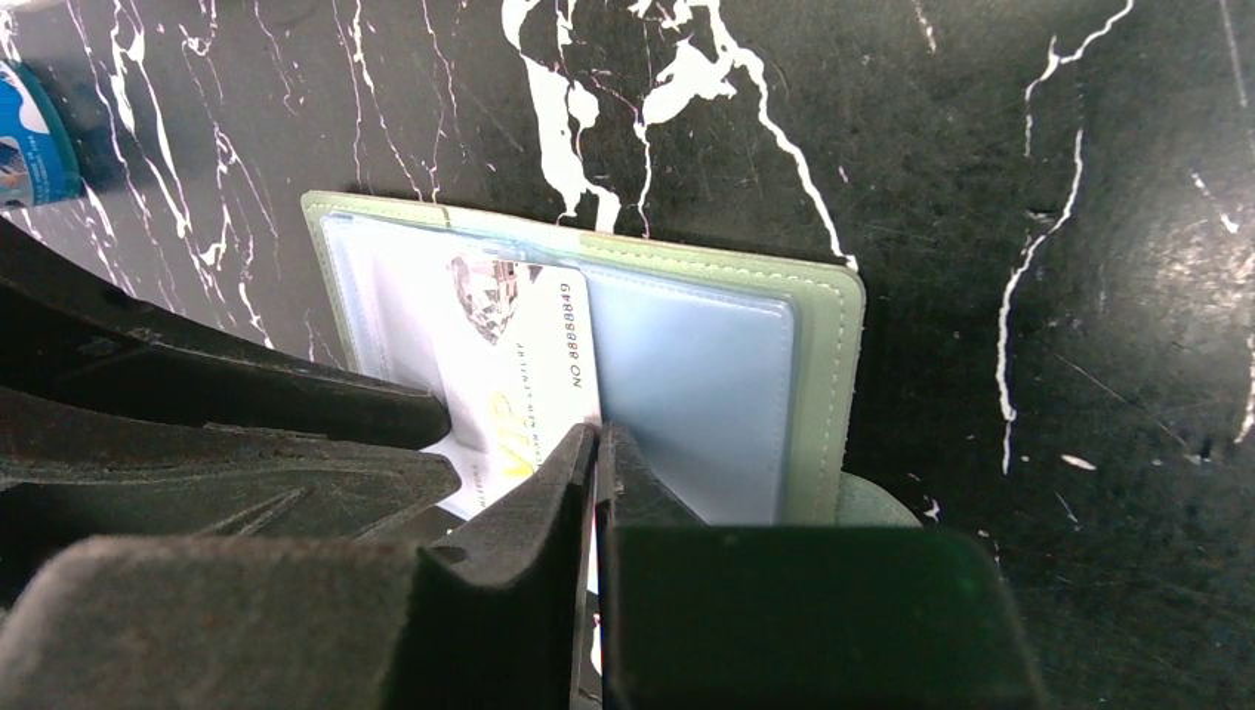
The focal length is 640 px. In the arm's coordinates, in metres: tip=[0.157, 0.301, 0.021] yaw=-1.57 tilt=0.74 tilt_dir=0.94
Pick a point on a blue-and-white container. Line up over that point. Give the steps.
Blue-and-white container: at (40, 181)
Where the gripper would land: (618, 420)
Offset right in the image ~ -0.311 m
Offset up in the image ~ 0.025 m
Image right, in the arm's axes = (cos(yaw), sin(yaw)) = (cos(-1.57), sin(-1.57)) = (0.001, -1.000)
Image up, in the arm's axes = (-sin(yaw), cos(yaw)) = (1.000, 0.001)
Move = offset right * image right + offset up * image up = -0.311 * (0.001, -1.000) + 0.025 * (1.000, 0.001) = (0.025, 0.311) m
Goal = tip + move = (0.157, 0.301) + (0.025, 0.311) = (0.182, 0.612) m
Distance to move = sqrt(0.025**2 + 0.311**2) = 0.312 m
Already lined up (within 0.02 m)? 0.312 >= 0.02, so no
